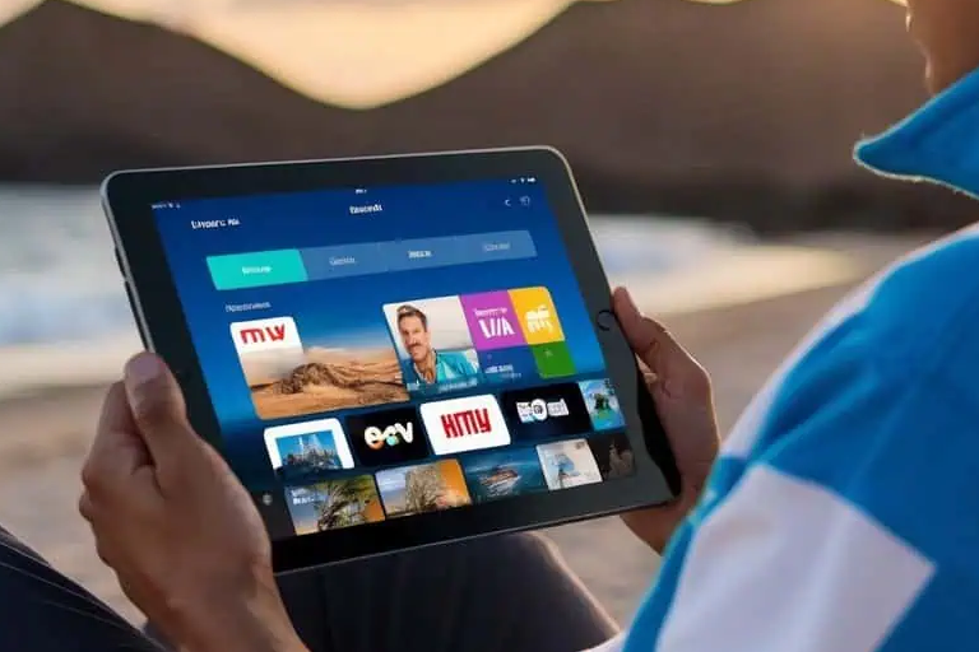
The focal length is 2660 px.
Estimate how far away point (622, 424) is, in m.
1.268
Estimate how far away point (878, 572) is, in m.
0.850
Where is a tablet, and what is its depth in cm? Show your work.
Pixel: (394, 347)
Edge pixels: (108, 219), (669, 453)
Size in pixels = sqrt((669 - 108)^2 + (453 - 219)^2) = 608 px
Actual size: about 28.0 cm
Depth = focal length * actual size / size in pixels = 2660 * 28.0 / 608 = 122.5 cm
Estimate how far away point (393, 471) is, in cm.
118.9
